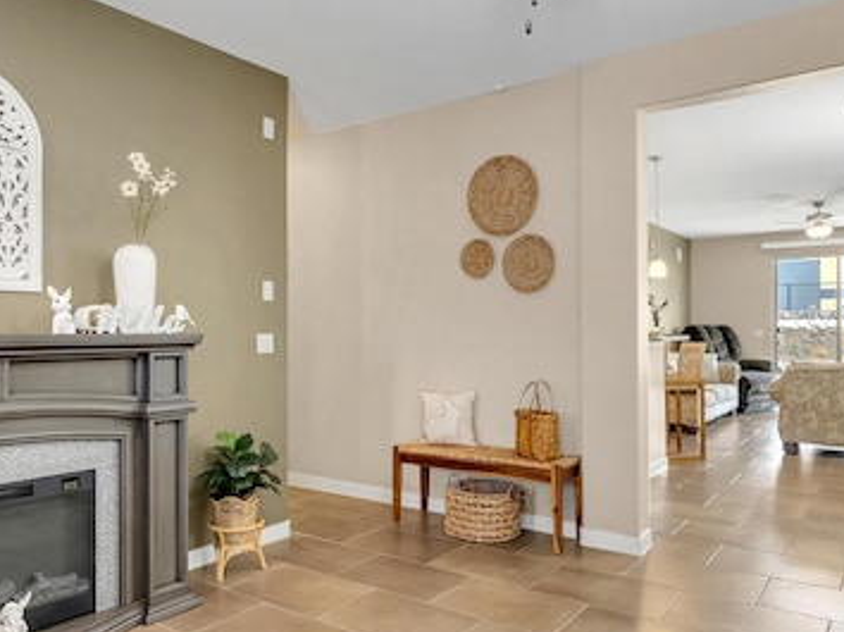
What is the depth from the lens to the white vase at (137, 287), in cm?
293.4
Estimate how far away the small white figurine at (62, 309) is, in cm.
269.9
